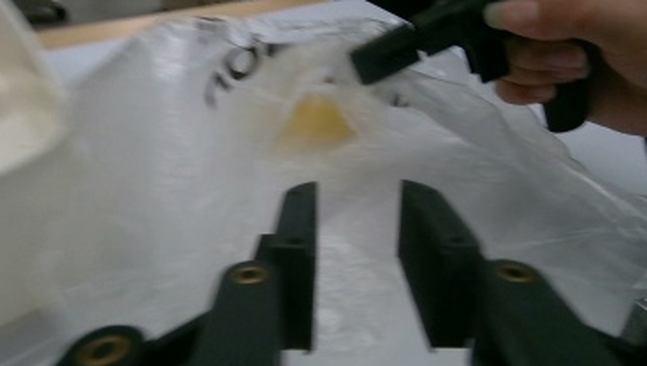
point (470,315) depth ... 7.5 cm
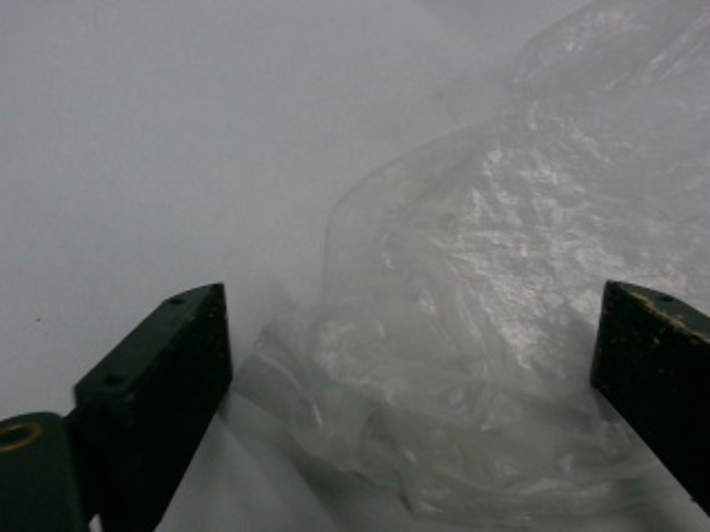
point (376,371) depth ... 9.0 cm
